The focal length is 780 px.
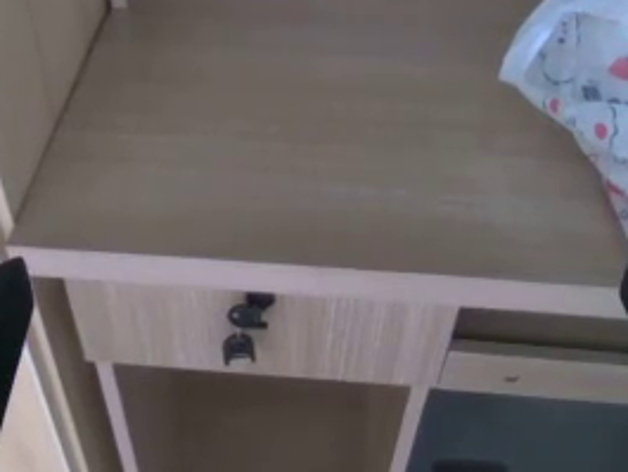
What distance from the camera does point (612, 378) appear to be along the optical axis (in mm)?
595

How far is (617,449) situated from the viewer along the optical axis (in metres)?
1.15

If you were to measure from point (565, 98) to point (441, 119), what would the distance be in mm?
107

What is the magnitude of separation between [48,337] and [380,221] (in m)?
0.26

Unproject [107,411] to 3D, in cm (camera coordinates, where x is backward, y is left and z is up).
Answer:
(-73.2, 20.0, -17.2)

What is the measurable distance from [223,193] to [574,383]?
30.1cm

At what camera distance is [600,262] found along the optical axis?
528 mm

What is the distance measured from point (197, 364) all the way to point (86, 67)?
26.6 cm

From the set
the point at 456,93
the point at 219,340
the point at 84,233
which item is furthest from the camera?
the point at 456,93

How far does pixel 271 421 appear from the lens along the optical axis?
1035 mm

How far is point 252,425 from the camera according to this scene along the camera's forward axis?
102.7 centimetres

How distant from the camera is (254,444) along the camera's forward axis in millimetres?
1008

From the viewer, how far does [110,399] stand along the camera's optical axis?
65.8cm

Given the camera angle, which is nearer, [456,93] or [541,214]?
[541,214]

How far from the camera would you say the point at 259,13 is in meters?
0.72

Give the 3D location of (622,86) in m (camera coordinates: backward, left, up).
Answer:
(-0.670, -0.250, 0.119)

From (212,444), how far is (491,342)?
0.53m

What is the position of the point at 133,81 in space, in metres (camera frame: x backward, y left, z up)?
(-0.639, 0.146, 0.123)

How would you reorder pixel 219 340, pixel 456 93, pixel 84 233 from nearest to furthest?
1. pixel 84 233
2. pixel 219 340
3. pixel 456 93

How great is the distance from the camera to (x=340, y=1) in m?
0.74

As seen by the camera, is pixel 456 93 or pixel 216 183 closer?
pixel 216 183

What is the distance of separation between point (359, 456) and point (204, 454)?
0.20m

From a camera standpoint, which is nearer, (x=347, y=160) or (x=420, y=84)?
(x=347, y=160)
